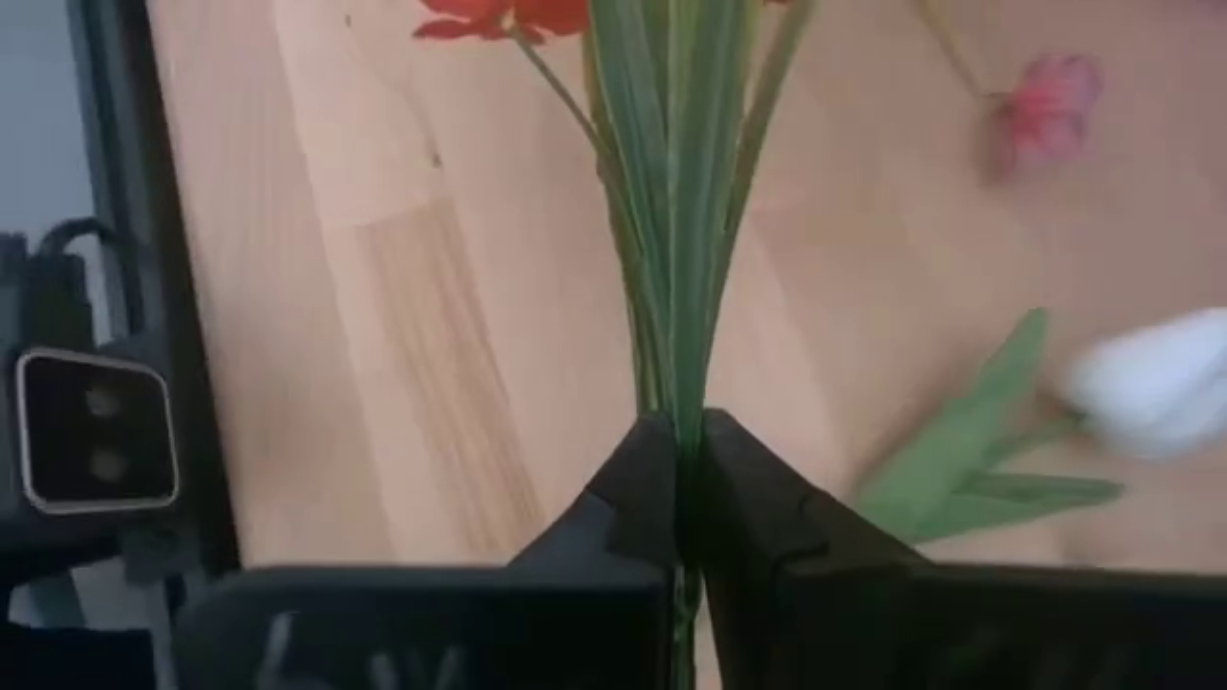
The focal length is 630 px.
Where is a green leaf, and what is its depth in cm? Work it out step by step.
Location: (999, 499)
Opposite edges: (1008, 473), (1017, 522)
Span in the image = sqrt((1017 - 1008)^2 + (522 - 473)^2) = 50 px
Actual span: about 1.4 cm
Distance from the camera = focal length * actual span / span in the image = 630 * 1.4 / 50 = 17.6 cm
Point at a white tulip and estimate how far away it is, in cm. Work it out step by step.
Location: (1143, 384)
Opposite edges: (1138, 330), (1177, 452)
Span in the image = sqrt((1177 - 1138)^2 + (452 - 330)^2) = 128 px
Actual span: about 3.2 cm
Distance from the camera = focal length * actual span / span in the image = 630 * 3.2 / 128 = 15.8 cm
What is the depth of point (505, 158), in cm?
21.2
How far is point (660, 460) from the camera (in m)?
0.084
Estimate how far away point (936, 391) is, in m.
0.188
